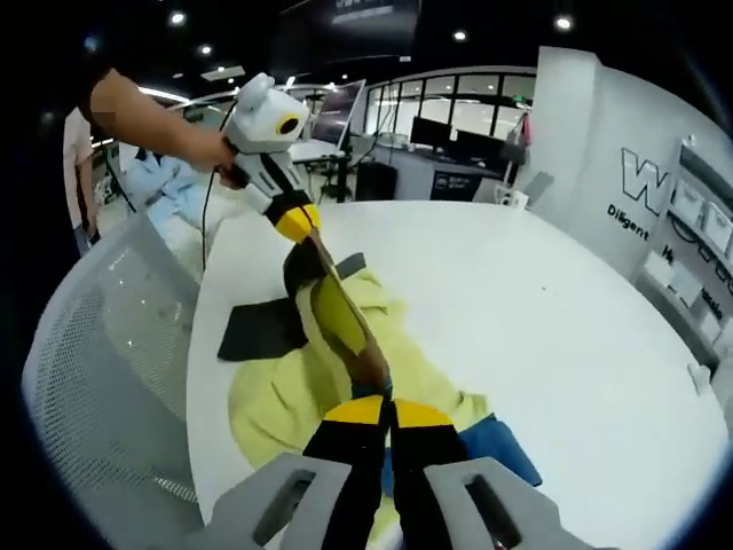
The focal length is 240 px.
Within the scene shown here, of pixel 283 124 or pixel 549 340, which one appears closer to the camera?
pixel 283 124

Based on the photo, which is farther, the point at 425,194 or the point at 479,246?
the point at 425,194

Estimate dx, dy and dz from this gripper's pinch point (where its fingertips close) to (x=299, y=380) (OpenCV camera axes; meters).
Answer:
(-0.090, 0.037, 0.087)

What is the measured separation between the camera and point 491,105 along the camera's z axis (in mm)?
2730

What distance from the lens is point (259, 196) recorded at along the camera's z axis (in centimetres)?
20.9

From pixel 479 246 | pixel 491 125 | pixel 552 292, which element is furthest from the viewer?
pixel 491 125

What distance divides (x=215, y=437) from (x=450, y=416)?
8.73 inches

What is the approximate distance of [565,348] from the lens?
282 millimetres

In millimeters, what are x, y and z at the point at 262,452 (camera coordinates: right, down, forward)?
(-99, 140, 152)

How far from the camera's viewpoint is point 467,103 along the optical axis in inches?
122.37

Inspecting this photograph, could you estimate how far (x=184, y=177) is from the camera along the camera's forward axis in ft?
3.076

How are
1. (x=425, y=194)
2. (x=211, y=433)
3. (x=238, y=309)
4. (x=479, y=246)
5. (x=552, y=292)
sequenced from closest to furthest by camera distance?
(x=211, y=433) < (x=238, y=309) < (x=552, y=292) < (x=479, y=246) < (x=425, y=194)

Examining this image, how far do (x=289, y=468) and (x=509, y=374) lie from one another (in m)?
0.272

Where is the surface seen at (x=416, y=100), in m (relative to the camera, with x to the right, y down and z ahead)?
(0.802, -4.106, 4.150)

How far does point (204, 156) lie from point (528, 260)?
2.106 feet

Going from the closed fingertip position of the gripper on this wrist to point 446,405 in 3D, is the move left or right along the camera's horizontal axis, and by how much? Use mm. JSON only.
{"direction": "right", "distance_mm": 53}

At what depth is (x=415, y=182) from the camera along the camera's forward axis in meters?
2.253

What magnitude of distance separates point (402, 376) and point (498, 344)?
0.142m

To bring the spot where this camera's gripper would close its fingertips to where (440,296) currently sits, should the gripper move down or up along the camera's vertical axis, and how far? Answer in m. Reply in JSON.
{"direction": "up", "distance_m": 0.041}

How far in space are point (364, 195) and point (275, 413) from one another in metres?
2.819

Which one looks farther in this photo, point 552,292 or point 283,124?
point 552,292

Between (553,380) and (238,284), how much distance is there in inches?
18.21

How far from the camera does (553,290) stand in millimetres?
411

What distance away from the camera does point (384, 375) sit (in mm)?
129

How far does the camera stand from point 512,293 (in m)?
0.380

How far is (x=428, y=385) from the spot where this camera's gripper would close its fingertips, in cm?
11.7

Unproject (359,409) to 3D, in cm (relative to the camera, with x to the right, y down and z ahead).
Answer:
(-0.9, 5.2, 9.2)
